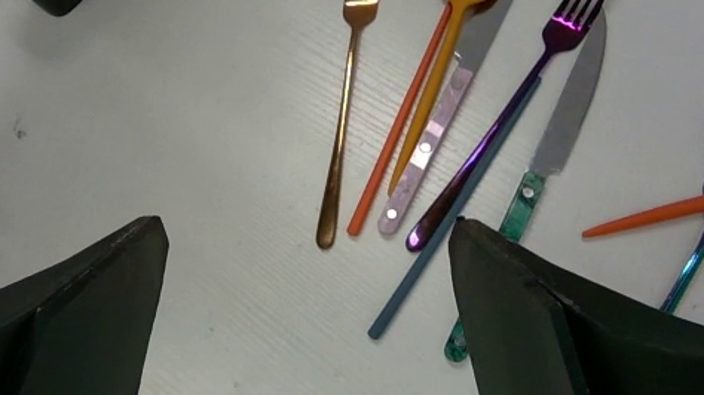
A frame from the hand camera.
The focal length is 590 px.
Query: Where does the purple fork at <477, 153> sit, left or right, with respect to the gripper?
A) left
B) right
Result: B
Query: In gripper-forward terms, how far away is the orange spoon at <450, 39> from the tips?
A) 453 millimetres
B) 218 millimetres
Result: B
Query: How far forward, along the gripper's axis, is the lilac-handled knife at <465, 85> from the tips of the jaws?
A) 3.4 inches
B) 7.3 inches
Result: B
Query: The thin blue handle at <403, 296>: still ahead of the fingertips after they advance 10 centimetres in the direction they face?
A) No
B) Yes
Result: A
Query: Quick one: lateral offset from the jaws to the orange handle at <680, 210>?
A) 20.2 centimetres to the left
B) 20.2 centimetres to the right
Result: B
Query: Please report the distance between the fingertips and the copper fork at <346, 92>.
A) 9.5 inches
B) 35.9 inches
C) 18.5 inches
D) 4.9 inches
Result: A
